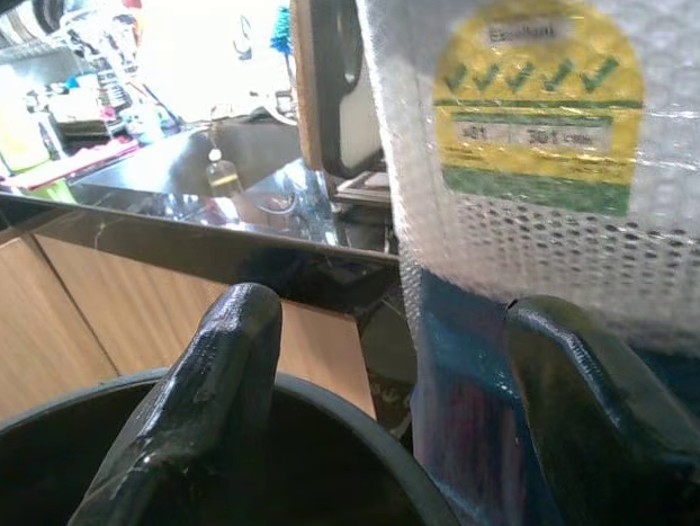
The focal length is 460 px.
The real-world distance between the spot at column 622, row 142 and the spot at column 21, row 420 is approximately 30.3 cm.
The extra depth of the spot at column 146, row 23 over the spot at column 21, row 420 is 92.7 cm.
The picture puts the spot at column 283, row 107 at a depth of 105.3 cm.
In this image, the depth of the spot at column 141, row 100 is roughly 119.6 cm.
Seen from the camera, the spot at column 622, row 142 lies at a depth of 16.9 cm.
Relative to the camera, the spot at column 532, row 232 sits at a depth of 21.7 cm.
